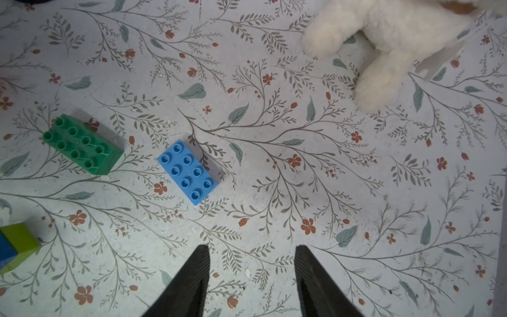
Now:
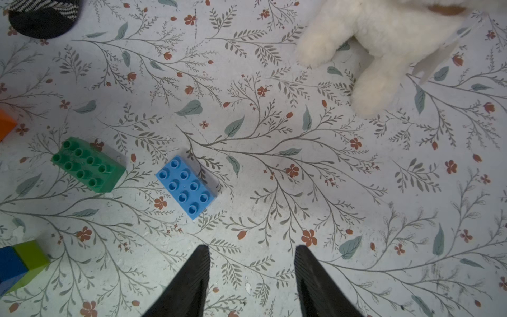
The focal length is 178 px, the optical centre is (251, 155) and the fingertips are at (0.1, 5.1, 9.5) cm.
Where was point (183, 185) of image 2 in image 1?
[186, 171]
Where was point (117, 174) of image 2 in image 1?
[114, 156]
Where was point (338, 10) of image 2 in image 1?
[351, 0]
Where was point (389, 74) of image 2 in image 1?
[395, 70]
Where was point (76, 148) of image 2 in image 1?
[69, 126]
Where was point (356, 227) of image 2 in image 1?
[352, 217]
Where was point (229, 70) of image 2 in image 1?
[234, 55]
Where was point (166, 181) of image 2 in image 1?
[168, 165]
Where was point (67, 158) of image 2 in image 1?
[60, 137]
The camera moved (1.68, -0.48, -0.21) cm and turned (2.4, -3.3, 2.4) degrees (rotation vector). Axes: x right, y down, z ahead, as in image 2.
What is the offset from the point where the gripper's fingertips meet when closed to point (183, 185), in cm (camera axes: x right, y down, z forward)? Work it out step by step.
Same point in image 1: (186, 171)
Lens distortion: small
Corrected for the turn = (186, 171) rotated by (-2.4, 3.3, -2.4) degrees = (198, 181)
Parallax in x = 198 - 183 = 15 px
Pixels from centre = 198 - 251 = -53 px
Depth = (focal length × move right - pixels from centre × move ahead) / parallax = (178 × 1.68 - (-53) × (-0.21)) / 15 = (299.04 - 11.13) / 15 = 287.91 / 15 = 19.2 cm
Right of the camera = (x - centre x) × depth / focal length = (183 - 251) × 19.2 / 178 = -7.3 cm
Down from the camera = (y - centre y) × depth / focal length = (185 - 155) × 19.2 / 178 = 3.2 cm
Offset = (right, down, depth) - fingertips = (-7.3, 3.2, 19.2) - (0.1, 5.1, 9.5) = (-7.4, -1.9, 9.7) cm
Between the fingers? no
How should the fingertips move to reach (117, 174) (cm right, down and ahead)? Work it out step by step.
Same point in image 1: (114, 156)
Lens distortion: small
Corrected for the turn = (114, 156) rotated by (-2.4, 3.3, -2.4) degrees = (130, 169)
Parallax in x = 130 - 117 = 13 px
Pixels from centre = 130 - 251 = -121 px
Depth = (focal length × move right - pixels from centre × move ahead) / parallax = (178 × 1.68 - (-121) × (-0.21)) / 13 = (299.04 - 25.41) / 13 = 273.63 / 13 = 21.0 cm
Right of the camera ≈ -15.9 cm
Down from the camera ≈ 2.1 cm
Offset = (right, down, depth) - fingertips = (-15.9, 2.1, 21.0) - (0.1, 5.1, 9.5) = (-16.0, -3.0, 11.5) cm
Between the fingers? no
